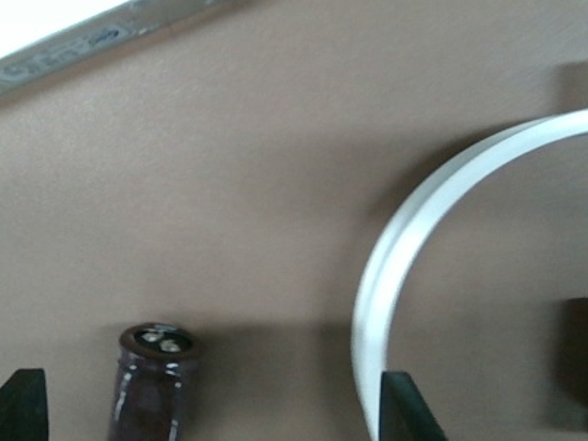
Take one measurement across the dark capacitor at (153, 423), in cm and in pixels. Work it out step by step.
Physical span ≈ 2.5 cm
Endpoints: (110, 417), (182, 428)
Span in the image = √((182 − 110)² + (428 − 417)²) = 73 px
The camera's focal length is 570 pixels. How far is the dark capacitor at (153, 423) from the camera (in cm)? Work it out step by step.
Depth = focal length × physical span / span in the image = 570 × 2.5 / 73 = 19.5 cm
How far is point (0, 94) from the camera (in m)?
0.21
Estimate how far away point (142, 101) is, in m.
0.21
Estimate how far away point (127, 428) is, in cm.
19.3
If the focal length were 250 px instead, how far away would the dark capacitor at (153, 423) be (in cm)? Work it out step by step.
Depth = focal length × physical span / span in the image = 250 × 2.5 / 73 = 8.6 cm
